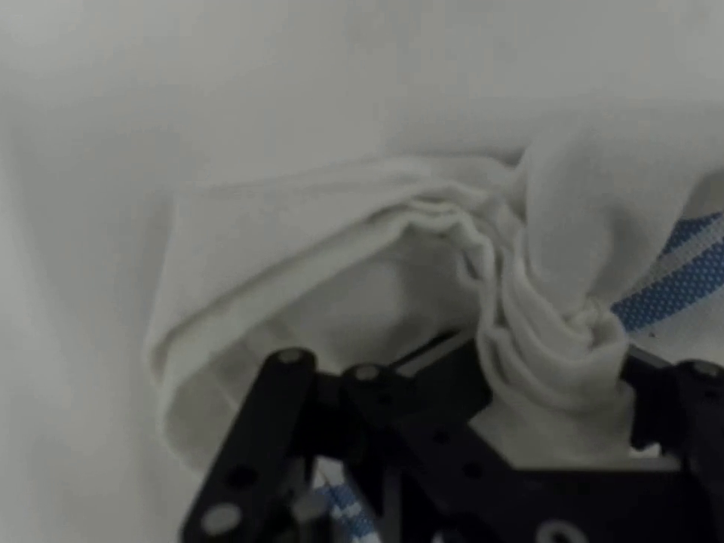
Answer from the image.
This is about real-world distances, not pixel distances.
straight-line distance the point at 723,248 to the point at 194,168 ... 14.2 cm
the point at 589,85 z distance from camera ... 13.3 cm
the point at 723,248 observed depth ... 14.2 cm
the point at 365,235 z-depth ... 14.1 cm
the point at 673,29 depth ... 12.7 cm
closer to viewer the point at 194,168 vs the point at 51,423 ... the point at 194,168
